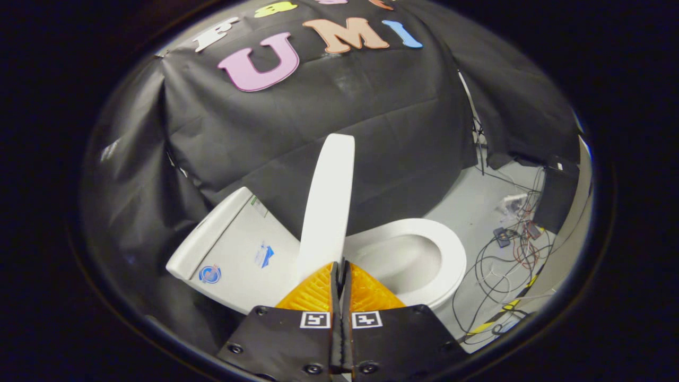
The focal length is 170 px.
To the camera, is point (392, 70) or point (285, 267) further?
point (392, 70)

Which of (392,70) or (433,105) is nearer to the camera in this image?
(392,70)

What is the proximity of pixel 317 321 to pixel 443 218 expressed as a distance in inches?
38.33

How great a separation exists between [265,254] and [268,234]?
6.8 centimetres

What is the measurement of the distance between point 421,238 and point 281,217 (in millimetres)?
558

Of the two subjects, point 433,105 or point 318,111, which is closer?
point 318,111

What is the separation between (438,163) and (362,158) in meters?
0.438

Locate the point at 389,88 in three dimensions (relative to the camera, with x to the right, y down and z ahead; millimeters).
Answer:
(187, -518, 567)

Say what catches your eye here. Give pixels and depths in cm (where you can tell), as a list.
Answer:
- white oval seat ring [451,254]
- dark box [554,201]
- pale grey smooth floor [477,207]: 77.1 cm
- white plastic toilet lid [329,207]
- white ceramic bowl [403,260]

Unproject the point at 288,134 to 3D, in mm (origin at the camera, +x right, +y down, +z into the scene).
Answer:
(-202, -267, 578)

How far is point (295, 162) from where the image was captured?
0.630 meters

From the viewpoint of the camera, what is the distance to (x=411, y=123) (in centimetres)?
66.0

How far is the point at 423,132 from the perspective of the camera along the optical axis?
0.695m

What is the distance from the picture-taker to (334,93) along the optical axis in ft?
1.775

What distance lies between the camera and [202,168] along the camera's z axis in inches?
19.77

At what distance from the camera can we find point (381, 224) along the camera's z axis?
2.885 feet

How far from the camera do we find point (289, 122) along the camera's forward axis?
0.559 metres

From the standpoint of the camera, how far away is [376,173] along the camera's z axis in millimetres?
735
